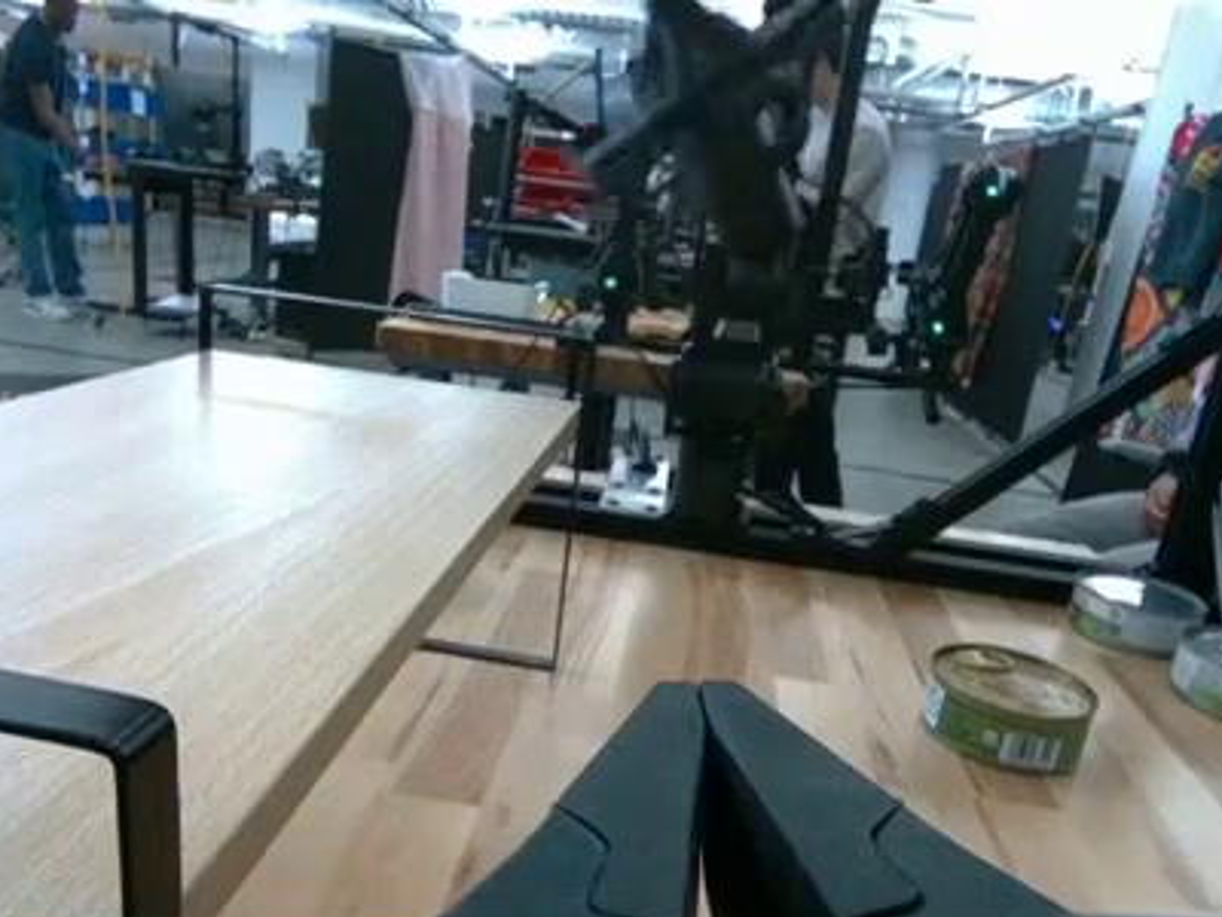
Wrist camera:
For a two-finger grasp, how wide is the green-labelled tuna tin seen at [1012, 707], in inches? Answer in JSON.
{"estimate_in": 3.0}
